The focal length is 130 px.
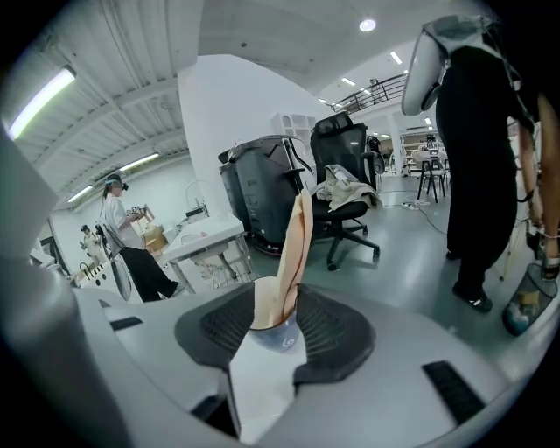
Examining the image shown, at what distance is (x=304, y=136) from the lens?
2389 mm

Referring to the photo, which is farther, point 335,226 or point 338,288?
point 335,226

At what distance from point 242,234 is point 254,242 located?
2.249ft

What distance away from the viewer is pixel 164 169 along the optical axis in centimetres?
343.4

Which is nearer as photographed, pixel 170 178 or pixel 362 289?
pixel 362 289

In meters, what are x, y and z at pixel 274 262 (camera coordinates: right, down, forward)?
(-0.045, 0.367, 1.141)

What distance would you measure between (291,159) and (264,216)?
0.547 meters

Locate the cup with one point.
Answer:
[278,337]

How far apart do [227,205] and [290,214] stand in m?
0.694

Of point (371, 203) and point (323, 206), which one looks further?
point (323, 206)

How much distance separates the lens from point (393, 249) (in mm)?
858

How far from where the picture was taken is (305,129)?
2366 millimetres

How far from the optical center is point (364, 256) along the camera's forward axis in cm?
90.6

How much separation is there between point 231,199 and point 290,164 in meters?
0.782

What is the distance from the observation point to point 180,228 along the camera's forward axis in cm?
138.5

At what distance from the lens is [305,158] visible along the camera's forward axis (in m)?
1.199

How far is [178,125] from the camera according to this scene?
2233mm

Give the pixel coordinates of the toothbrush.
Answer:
(296, 245)

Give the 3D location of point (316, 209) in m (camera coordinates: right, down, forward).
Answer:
(0.248, -0.075, 0.867)
